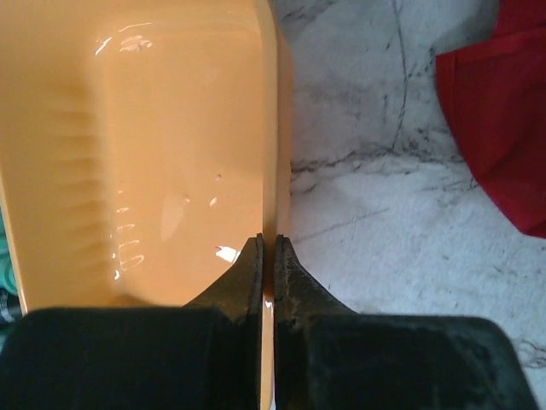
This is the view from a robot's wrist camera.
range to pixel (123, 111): 23.3 centimeters.
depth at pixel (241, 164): 21.9 centimeters.
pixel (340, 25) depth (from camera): 20.2 centimeters.
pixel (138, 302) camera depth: 26.4 centimeters.
